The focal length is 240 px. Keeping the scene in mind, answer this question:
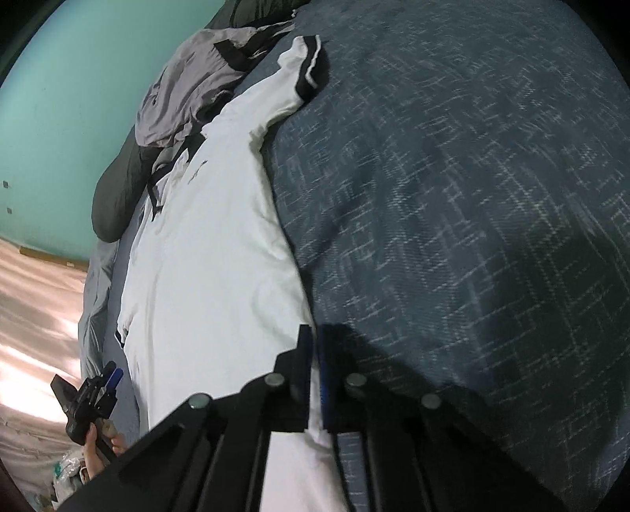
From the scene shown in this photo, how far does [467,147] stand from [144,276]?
0.471 metres

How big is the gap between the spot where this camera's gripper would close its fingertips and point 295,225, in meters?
0.068

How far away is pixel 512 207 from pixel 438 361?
0.215 ft

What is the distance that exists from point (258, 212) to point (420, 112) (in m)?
0.125

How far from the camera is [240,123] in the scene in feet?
0.781

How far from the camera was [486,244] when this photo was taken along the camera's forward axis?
0.243ft

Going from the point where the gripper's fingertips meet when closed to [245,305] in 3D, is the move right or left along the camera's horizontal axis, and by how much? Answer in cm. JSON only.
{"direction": "left", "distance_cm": 4.5}

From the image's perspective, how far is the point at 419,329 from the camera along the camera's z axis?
0.085 m

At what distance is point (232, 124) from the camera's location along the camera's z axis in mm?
265

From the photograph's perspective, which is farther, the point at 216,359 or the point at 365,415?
the point at 216,359

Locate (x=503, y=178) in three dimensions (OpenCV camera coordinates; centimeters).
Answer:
(7.9, -3.8, 7.2)

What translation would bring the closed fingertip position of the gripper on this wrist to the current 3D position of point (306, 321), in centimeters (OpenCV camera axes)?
(-0.5, -1.0, -0.7)

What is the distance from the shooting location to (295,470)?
9.2 cm

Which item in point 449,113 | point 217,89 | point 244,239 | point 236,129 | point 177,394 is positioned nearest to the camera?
point 449,113

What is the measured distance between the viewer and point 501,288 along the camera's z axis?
65mm

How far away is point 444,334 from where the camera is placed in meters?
0.077

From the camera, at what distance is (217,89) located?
362mm

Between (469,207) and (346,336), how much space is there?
7.9 cm

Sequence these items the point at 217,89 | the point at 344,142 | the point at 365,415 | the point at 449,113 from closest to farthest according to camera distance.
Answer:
1. the point at 365,415
2. the point at 449,113
3. the point at 344,142
4. the point at 217,89

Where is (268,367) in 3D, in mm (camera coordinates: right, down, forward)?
(-26, 55, 128)

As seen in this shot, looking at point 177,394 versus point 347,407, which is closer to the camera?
point 347,407

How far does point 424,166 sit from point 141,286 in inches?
17.98

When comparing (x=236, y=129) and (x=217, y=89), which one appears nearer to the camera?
(x=236, y=129)

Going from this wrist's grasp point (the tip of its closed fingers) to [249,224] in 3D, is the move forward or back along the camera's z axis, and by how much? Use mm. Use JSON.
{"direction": "forward", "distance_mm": 39}

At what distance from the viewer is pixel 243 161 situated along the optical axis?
19.7 cm

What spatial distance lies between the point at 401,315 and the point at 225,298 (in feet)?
0.413

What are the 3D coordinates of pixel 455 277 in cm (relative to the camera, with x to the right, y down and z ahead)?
(5.4, 0.3, 8.1)
